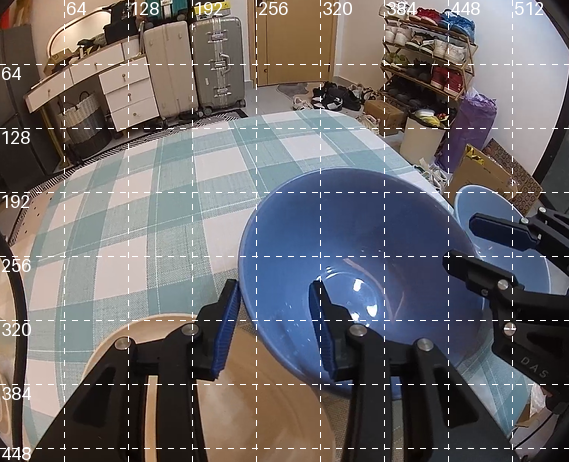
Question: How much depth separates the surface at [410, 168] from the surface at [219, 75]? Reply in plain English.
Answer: The distance from the camera to the surface at [219, 75] minus the distance to the surface at [410, 168] comes out to 992 millimeters.

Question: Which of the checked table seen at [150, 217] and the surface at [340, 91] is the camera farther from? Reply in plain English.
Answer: Between the surface at [340, 91] and the checked table seen at [150, 217], the one that lies farther from the camera is the surface at [340, 91].

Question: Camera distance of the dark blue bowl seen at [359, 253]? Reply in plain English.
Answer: The range from the camera to the dark blue bowl seen at [359, 253] is 217 millimeters.

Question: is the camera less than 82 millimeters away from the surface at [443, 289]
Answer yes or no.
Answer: no

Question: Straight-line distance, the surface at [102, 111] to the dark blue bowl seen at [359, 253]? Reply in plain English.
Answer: distance from the surface at [102, 111] to the dark blue bowl seen at [359, 253] is roughly 2165 millimeters

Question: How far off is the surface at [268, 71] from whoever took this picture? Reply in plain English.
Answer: The camera sees the surface at [268, 71] at a depth of 2042 millimeters.

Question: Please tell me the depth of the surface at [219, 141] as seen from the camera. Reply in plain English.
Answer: In this image, the depth of the surface at [219, 141] is roughly 411 millimeters.

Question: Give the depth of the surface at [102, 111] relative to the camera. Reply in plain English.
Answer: The distance between the lens and the surface at [102, 111] is 1259 millimeters.

